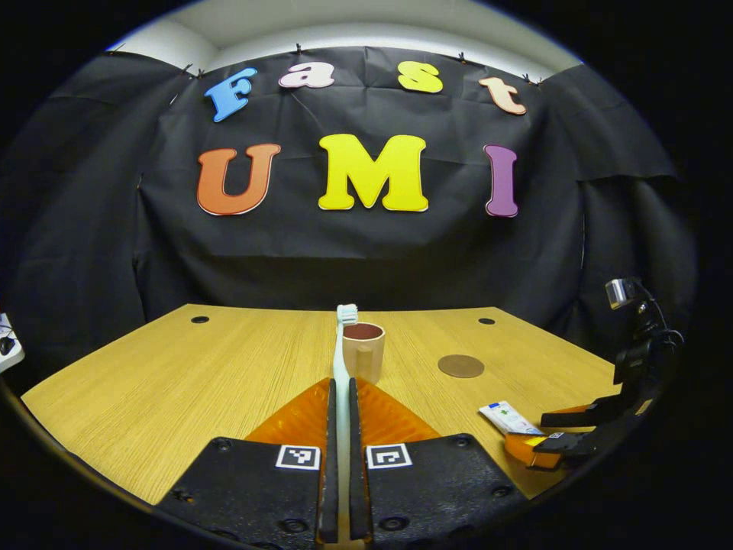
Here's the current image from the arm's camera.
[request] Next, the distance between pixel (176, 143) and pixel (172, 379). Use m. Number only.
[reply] 0.893
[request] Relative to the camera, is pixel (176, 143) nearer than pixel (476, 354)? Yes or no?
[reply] No.
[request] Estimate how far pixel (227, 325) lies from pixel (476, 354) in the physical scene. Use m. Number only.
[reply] 0.565
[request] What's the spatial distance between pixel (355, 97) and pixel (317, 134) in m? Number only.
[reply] 0.241
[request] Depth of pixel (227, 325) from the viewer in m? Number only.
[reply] 0.516
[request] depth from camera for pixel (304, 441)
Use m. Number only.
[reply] 0.073
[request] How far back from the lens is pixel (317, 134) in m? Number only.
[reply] 0.672
